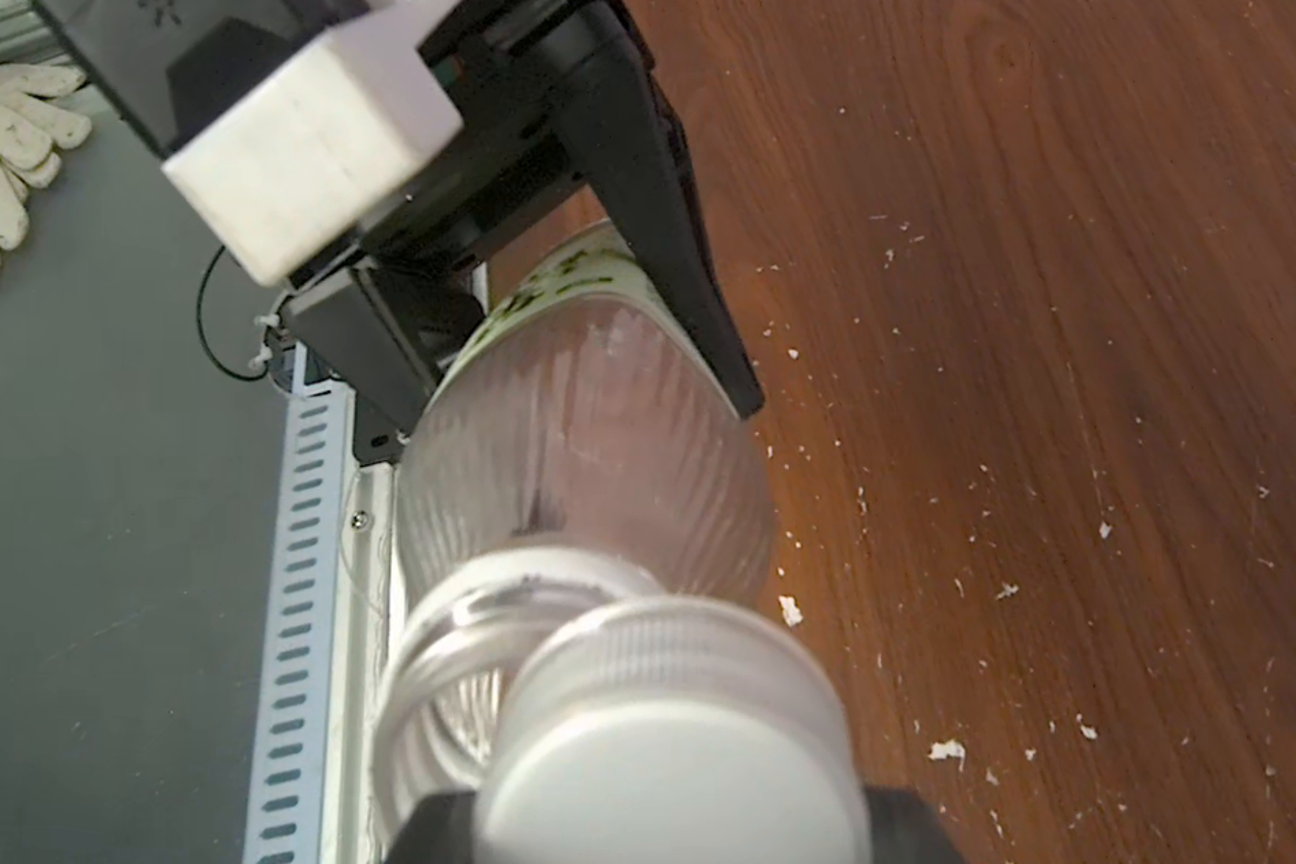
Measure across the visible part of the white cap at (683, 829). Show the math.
Physical span ≈ 3.4 cm
Opposite edges: (476, 829), (867, 829)
Span in the image = 867 - 476 = 391 px
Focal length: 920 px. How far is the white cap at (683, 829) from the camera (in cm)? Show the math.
Distance = focal length × physical span / span in the image = 920 × 3.4 / 391 = 8.0 cm
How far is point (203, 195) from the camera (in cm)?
12.3
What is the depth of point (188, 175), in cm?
12.2
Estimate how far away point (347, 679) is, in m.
0.457
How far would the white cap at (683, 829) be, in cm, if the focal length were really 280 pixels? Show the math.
Distance = focal length × physical span / span in the image = 280 × 3.4 / 391 = 2.4 cm
